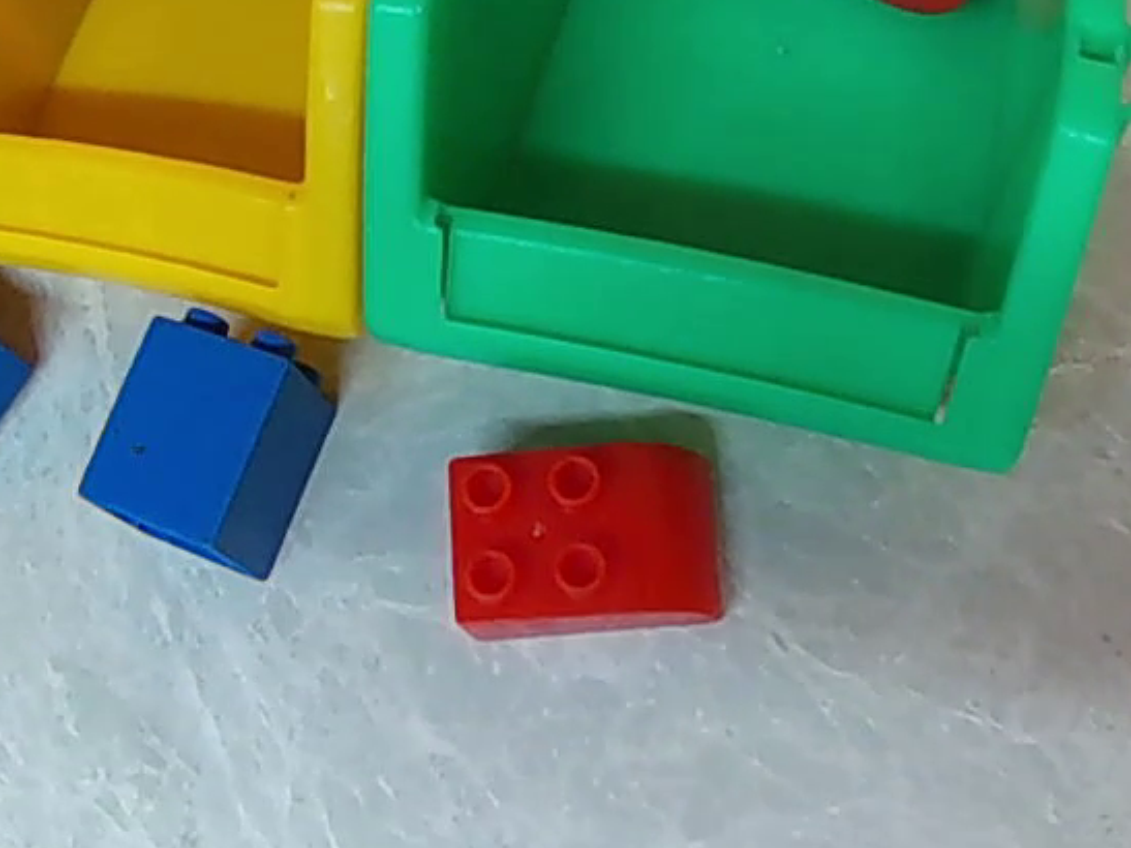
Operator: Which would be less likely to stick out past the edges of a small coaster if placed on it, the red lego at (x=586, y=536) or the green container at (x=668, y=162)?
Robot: the red lego
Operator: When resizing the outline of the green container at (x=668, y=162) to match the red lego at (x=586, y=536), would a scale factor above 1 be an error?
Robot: yes
